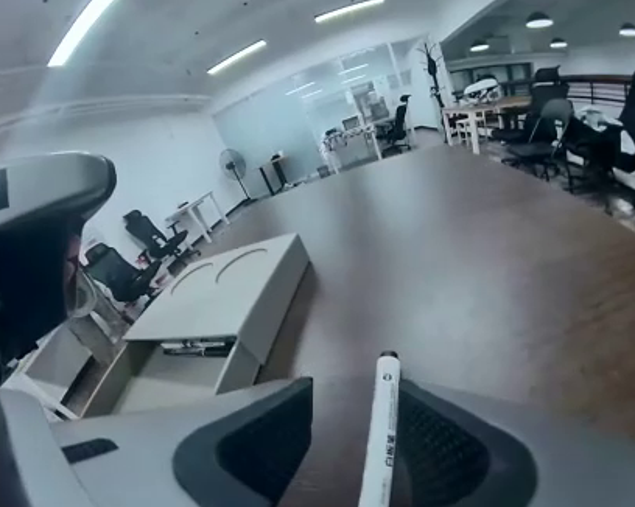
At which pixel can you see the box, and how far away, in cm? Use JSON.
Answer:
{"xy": [162, 364], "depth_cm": 26.5}

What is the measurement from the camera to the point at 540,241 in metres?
0.192

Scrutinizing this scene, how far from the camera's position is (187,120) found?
4.335m

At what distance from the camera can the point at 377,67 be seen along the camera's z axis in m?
3.854

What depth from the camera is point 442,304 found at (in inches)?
7.54

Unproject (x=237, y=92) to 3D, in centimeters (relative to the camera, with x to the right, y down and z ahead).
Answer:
(-180.6, -345.8, 452.9)

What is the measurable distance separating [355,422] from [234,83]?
599.6 cm

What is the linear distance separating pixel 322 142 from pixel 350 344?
439.6 cm

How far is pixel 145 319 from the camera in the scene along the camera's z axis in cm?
30.5

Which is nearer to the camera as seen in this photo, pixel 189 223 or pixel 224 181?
pixel 189 223

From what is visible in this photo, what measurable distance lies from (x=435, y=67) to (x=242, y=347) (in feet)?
12.706

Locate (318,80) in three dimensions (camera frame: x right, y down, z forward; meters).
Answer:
(-0.081, -3.487, 4.182)

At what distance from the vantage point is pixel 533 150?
1.269m

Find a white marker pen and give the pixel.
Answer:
[378,451]

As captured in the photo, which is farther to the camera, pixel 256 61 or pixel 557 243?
pixel 256 61

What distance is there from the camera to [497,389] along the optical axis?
11.1cm

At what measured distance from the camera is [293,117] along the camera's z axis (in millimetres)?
4633

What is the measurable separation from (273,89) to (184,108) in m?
1.879

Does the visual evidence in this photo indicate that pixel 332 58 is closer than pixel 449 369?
No
